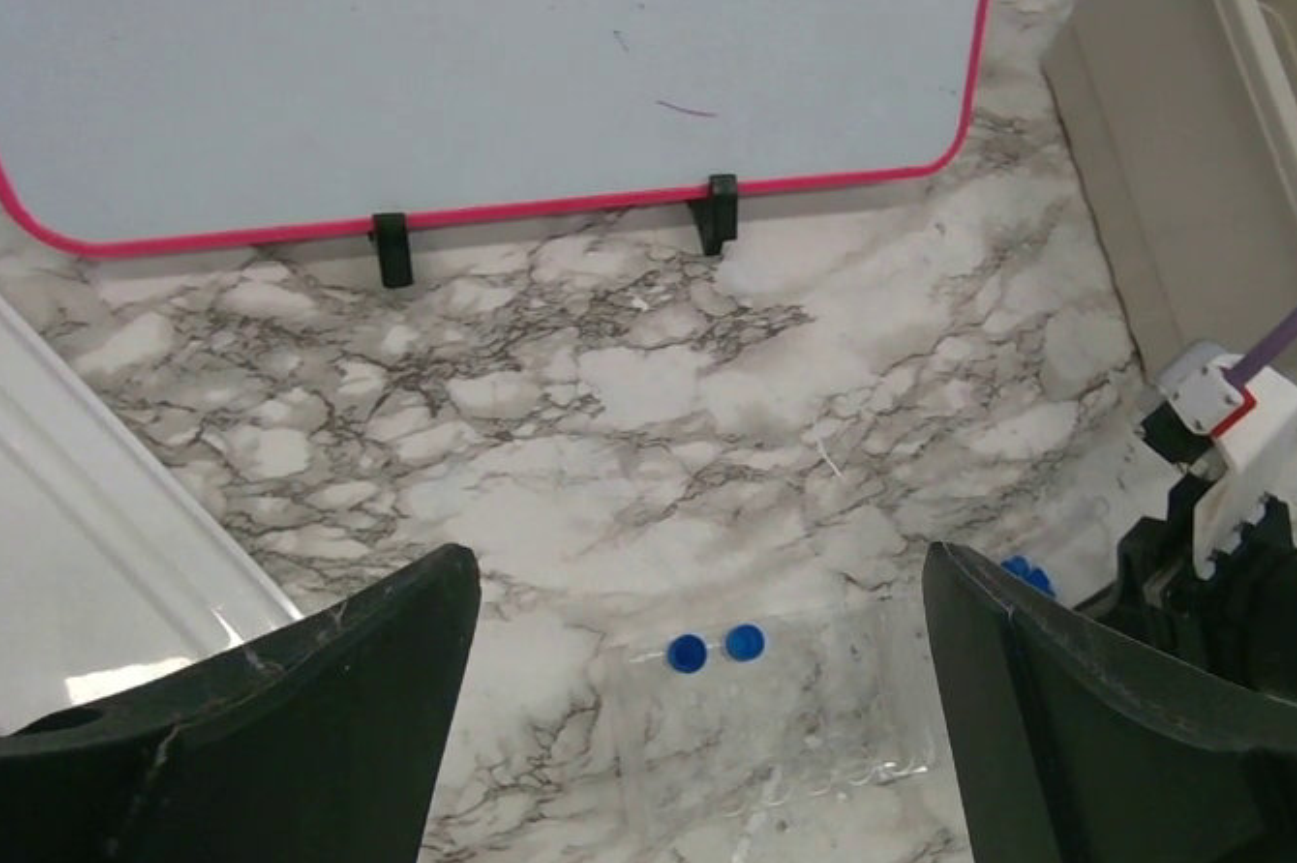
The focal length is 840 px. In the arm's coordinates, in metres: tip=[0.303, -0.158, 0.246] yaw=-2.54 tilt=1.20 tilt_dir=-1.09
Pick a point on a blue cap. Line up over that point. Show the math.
Blue cap: at (746, 639)
Going straight down, the gripper lands at: (563, 656)
Error right in the image ≈ 0.055 m
Error up in the image ≈ 0.001 m
Image right, in the arm's axes = (cos(yaw), sin(yaw)) = (cos(-2.54), sin(-2.54)) = (-0.824, -0.566)
Image up, in the arm's axes = (-sin(yaw), cos(yaw)) = (0.566, -0.824)
Move = error right · image right + error up · image up = 0.055 · (-0.824, -0.566) + 0.001 · (0.566, -0.824) = (-0.045, -0.032) m
Target = tip + move = (0.303, -0.158) + (-0.045, -0.032) = (0.258, -0.190) m
Distance to move = √((-0.045)² + (-0.032)²) = 0.055 m
Already lined up (within 0.02 m)? 0.055 ≥ 0.02, so no
